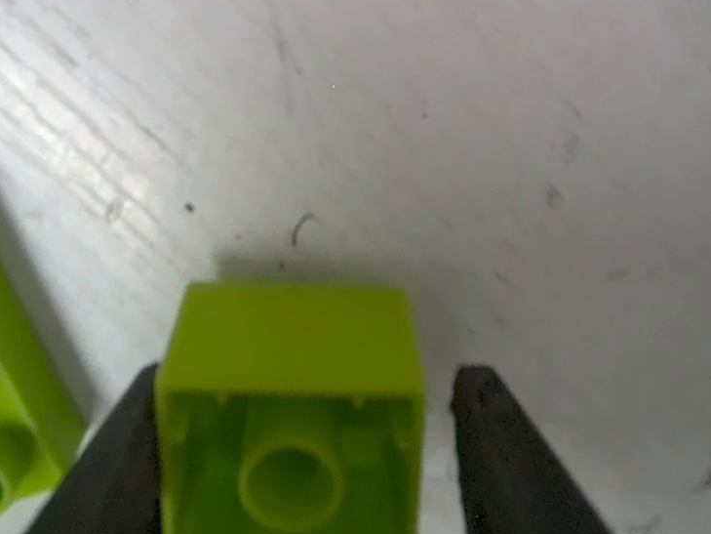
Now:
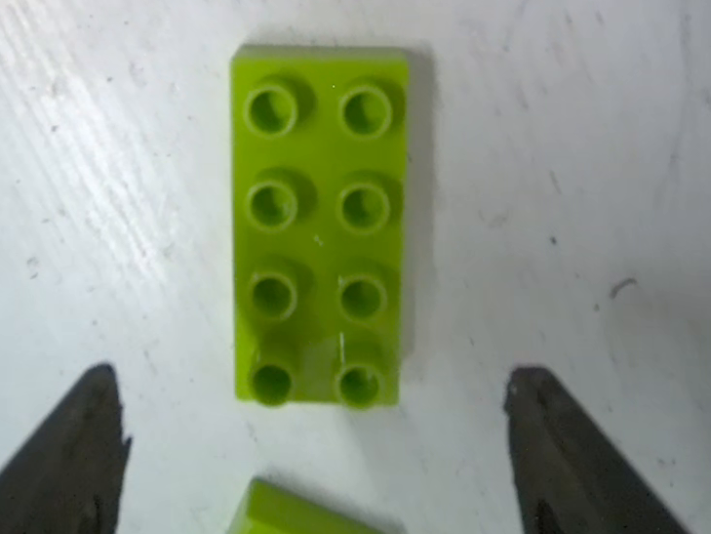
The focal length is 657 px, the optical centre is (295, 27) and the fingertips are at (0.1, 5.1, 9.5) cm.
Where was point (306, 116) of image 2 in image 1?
out of view
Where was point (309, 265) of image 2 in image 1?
out of view
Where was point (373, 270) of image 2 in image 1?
out of view
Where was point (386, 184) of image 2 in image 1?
out of view
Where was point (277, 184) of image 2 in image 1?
out of view
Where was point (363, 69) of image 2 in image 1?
out of view
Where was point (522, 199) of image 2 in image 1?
[125, 173]
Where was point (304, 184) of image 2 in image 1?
out of view
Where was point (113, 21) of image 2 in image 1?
out of view
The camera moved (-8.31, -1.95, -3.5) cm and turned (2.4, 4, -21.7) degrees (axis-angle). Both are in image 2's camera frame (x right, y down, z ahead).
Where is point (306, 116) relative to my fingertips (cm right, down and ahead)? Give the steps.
Match in image 1: out of view, so can't triangulate
Depth by eye ~ 11.8 cm
Right of the camera = (x - centre x) * depth / focal length = (306 - 295) * 11.8 / 657 = 0.2 cm
Down from the camera = (y - centre y) * depth / focal length = (116 - 27) * 11.8 / 657 = 1.6 cm
Offset = (right, down, depth) - fingertips = (0.2, 1.6, 11.8) - (0.1, 5.1, 9.5) = (0.1, -3.5, 2.3) cm
Would the fingertips close on that exact spot? no
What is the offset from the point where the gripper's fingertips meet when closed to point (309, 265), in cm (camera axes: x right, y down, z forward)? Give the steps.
Match in image 1: out of view, so can't triangulate
Depth by eye ~ 12.3 cm
Right of the camera ~ 0.3 cm
Down from the camera ~ 4.1 cm
Offset = (right, down, depth) - fingertips = (0.3, 4.1, 12.3) - (0.1, 5.1, 9.5) = (0.2, -1.0, 2.8) cm
Would the fingertips close on that exact spot? no
